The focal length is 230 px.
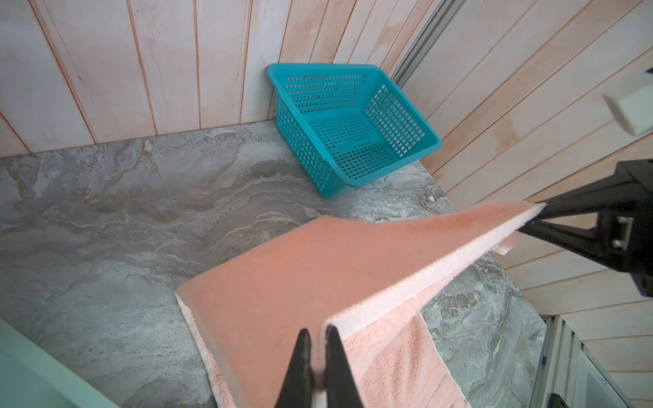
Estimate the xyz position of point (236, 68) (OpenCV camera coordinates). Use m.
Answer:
(-0.136, -0.218, 0.375)

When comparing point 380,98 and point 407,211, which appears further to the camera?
point 380,98

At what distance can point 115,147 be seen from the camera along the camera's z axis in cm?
33.6

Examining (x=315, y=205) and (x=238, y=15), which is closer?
(x=238, y=15)

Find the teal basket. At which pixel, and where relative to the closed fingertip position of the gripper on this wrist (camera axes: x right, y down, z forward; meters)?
[392,117], offset (0.192, -0.278, 0.505)

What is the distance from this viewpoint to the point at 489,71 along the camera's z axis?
544 mm

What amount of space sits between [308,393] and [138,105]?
1.365ft

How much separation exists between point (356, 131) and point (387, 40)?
0.205m

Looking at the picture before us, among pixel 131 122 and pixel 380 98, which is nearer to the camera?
pixel 131 122

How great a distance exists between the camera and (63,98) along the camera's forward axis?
27.3cm

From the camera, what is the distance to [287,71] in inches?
16.62

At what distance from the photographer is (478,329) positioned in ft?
1.504

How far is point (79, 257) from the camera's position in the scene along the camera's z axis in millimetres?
263

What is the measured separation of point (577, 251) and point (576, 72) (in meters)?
0.471

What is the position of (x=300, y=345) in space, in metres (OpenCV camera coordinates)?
(-0.007, 0.045, 0.081)

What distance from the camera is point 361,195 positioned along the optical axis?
19.66 inches

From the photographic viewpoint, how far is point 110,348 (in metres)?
0.240

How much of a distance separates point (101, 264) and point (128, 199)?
0.281 feet
